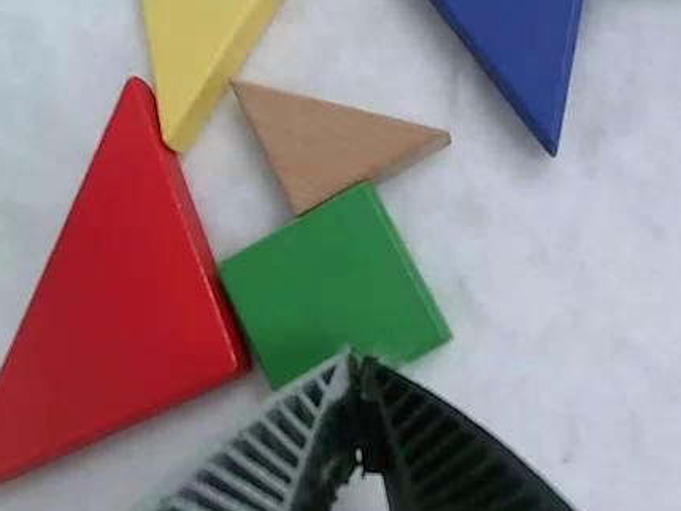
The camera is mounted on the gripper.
(1) Quick one: depth of the green square near <332, 281>? Reply in plain English.
Solution: That's 126 millimetres.
(2) Camera distance of the tan triangle near <323, 142>? Reply in plain English.
Solution: 132 millimetres from the camera.
(3) What's the distance between the surface at <23, 437> and the tan triangle near <323, 142>? Reply in plain English.
Solution: Straight line: 78 millimetres.
(4) Estimate the distance between the camera and the surface at <277, 180>. Reply in plain English.
Solution: Roughly 134 millimetres.
(5) I'd like the distance from the camera to the surface at <53, 443>. Reply in plain English.
Solution: I'd estimate 137 millimetres.
(6) What is the distance between the green square near <332, 281> and the surface at <343, 337>, measured point to point? Reply in plain English.
Solution: It's about 10 millimetres.
